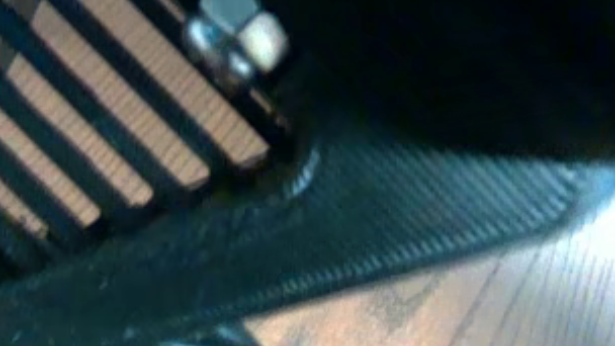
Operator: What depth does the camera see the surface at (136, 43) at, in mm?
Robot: 300
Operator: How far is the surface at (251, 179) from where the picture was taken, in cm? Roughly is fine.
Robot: 4
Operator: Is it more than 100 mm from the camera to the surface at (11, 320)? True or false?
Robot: False
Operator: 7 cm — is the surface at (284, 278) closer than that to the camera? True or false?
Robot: True
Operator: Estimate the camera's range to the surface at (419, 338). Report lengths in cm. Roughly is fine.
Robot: 31
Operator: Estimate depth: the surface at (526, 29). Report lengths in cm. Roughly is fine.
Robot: 4
